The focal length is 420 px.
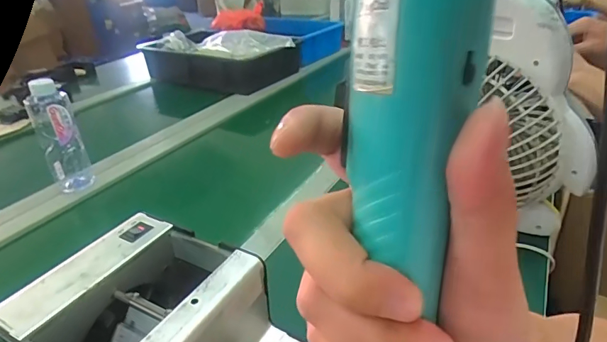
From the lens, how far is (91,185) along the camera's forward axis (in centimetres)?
70.1

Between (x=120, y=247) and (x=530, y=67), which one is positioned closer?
(x=120, y=247)

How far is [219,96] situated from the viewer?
3.576ft

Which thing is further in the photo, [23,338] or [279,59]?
[279,59]

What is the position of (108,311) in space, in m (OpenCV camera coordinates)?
(-0.137, 0.099, 0.292)

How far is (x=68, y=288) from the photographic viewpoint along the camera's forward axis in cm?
26.7

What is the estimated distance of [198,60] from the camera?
1081 millimetres

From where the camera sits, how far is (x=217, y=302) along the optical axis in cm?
25.4

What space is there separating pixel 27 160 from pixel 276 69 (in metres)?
0.628

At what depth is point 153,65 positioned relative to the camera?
1211 millimetres

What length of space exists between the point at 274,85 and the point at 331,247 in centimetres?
96.2

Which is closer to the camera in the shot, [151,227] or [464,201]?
[464,201]

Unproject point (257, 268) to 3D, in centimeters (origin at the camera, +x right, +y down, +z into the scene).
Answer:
(-3.2, 6.8, 28.8)

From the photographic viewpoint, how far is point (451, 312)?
0.141m

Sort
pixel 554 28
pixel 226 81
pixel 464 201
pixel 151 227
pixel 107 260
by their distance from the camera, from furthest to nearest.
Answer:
pixel 226 81
pixel 554 28
pixel 151 227
pixel 107 260
pixel 464 201

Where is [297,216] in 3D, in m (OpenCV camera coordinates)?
(-0.002, 0.016, 0.143)

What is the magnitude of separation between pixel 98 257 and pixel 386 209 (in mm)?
240

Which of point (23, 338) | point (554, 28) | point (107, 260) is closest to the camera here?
point (23, 338)

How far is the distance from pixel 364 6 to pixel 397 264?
0.080 metres

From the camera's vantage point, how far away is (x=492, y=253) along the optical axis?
0.418 ft

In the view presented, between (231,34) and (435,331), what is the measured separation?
1.121 metres

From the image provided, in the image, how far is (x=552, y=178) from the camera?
1.543ft

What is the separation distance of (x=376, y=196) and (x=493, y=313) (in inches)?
2.19
